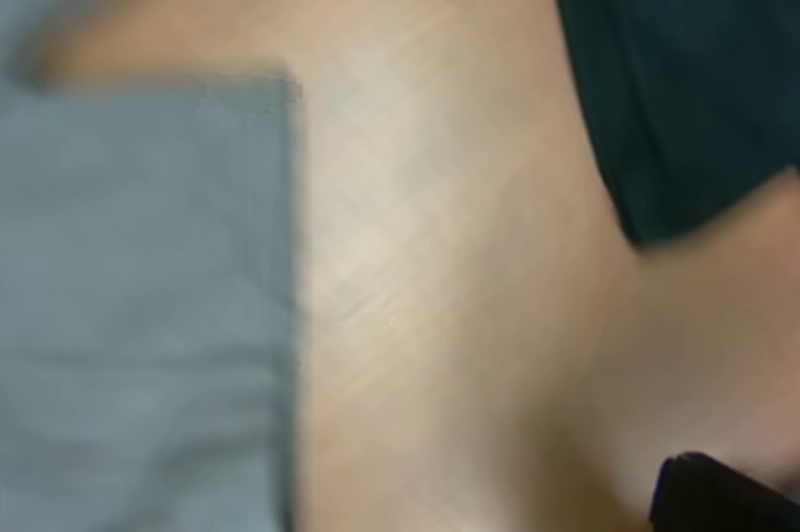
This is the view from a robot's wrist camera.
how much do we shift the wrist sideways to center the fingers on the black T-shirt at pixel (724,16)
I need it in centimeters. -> 19.9 centimeters to the right
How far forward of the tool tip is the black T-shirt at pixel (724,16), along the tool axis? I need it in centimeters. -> roughly 29.3 centimeters
